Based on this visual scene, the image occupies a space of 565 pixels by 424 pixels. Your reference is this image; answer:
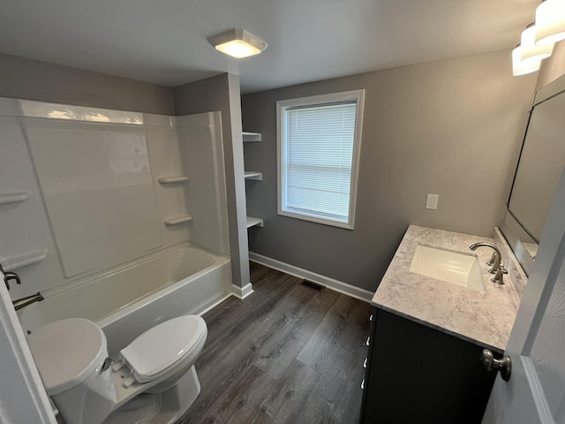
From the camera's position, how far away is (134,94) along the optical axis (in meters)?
2.10

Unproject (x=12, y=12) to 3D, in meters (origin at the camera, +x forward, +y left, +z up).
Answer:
(1.03, 1.21, 0.90)

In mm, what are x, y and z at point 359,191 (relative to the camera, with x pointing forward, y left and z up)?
(2182, -734, 197)

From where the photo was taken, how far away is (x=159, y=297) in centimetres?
183

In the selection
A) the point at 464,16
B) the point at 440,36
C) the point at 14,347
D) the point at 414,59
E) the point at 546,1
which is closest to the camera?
the point at 14,347

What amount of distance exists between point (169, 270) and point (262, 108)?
2.08 meters

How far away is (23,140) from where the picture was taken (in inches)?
61.3

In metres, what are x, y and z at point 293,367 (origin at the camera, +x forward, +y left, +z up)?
(1.66, -0.08, -1.12)

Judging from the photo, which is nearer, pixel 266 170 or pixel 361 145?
pixel 361 145

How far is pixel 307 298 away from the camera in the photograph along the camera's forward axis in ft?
7.92

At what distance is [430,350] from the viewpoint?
933mm

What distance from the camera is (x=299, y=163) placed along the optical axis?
101 inches

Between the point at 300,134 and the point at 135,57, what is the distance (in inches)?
59.9

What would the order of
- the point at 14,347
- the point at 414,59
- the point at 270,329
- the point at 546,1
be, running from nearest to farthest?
the point at 14,347, the point at 546,1, the point at 414,59, the point at 270,329

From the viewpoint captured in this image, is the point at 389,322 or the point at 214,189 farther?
the point at 214,189

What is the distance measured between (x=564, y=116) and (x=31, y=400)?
5.90 feet

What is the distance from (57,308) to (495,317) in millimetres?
2757

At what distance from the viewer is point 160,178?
7.70ft

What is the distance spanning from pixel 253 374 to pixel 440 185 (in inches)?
77.5

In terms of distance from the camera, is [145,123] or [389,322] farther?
[145,123]

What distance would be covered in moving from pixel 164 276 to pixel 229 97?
1.94 m

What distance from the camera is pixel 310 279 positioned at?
2.73m

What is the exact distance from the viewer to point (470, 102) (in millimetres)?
1594
